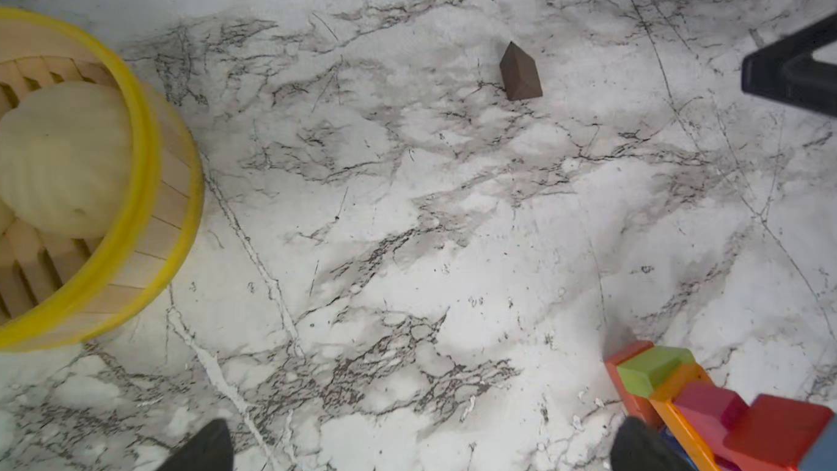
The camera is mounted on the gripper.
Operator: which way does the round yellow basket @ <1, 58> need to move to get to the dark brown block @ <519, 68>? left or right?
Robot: Right
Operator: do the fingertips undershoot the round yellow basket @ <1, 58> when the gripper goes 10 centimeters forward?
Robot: Yes
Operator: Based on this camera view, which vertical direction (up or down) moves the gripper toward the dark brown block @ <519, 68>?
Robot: Up
